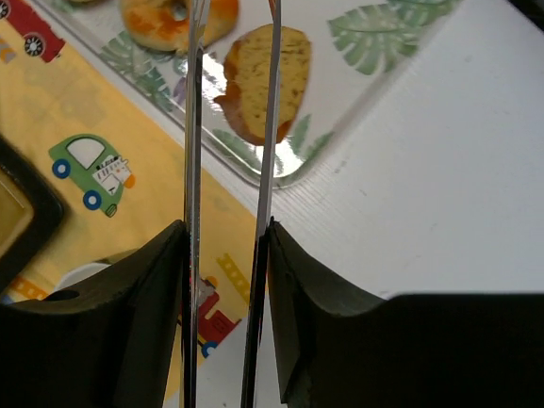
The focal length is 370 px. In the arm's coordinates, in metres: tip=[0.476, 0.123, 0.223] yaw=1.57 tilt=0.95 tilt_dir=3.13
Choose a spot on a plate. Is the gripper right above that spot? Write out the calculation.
Plate: pixel (369, 11)
Going straight down, the gripper lands at: (235, 218)
Gap right in the picture: about 0.127 m
Gap up in the picture: about 0.198 m
Picture right, in the arm's axes = (cos(yaw), sin(yaw)) = (cos(1.57), sin(1.57)) = (0.001, 1.000)
Picture up, in the arm's axes = (-sin(yaw), cos(yaw)) = (-1.000, 0.001)
Move = gap right * picture right + gap up * picture up = 0.127 * (0.001, 1.000) + 0.198 * (-1.000, 0.001) = (-0.198, 0.127) m
Goal = tip + move = (0.476, 0.123) + (-0.198, 0.127) = (0.278, 0.250) m
Length of the move = sqrt((-0.198)^2 + 0.127^2) = 0.235 m
Lined up (within 0.02 m)? 0.235 >= 0.02, so no
